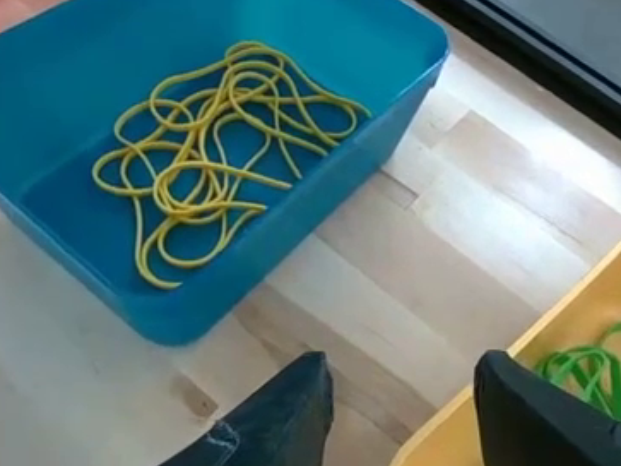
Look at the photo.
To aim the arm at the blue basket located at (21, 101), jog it 5.9 inches left and 1.8 inches up.
